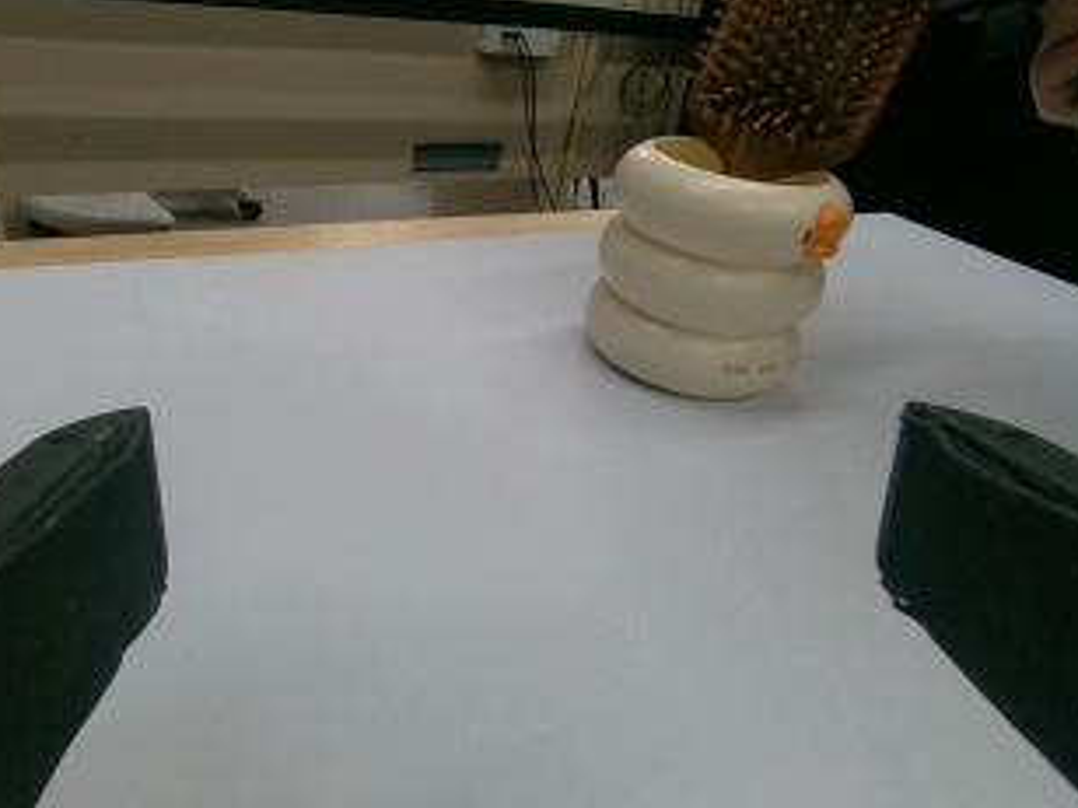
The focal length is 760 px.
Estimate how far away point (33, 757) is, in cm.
6.7
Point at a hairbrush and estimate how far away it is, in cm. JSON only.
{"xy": [813, 33], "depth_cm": 31.5}
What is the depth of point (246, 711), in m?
0.19
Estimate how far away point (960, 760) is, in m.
0.20
